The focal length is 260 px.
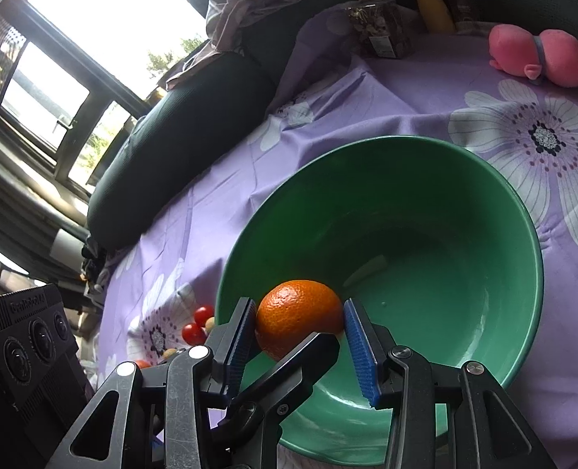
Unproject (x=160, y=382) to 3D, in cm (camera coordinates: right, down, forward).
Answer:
(-4.3, 4.8, 6.6)

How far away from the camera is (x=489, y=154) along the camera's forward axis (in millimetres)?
183

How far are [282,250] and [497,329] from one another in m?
0.176

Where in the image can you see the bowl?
(526, 220)

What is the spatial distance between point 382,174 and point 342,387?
0.165 m

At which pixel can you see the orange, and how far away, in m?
[298, 319], 0.107 m

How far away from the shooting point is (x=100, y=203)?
64.6cm

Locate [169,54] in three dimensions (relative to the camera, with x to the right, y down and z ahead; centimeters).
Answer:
(-61.4, -90.7, 94.4)

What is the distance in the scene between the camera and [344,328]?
111 millimetres

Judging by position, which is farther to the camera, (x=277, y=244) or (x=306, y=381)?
(x=277, y=244)

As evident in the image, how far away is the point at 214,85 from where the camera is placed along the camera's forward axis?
49.3cm

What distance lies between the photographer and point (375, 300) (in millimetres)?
189

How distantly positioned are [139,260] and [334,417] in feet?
1.924

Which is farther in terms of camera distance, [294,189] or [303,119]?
[303,119]

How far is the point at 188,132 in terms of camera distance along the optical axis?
539 millimetres

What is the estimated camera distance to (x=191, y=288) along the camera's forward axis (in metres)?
0.314

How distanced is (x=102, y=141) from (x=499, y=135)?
1619 millimetres

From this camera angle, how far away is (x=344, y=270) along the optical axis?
217 millimetres

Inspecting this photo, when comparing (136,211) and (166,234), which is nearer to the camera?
(166,234)
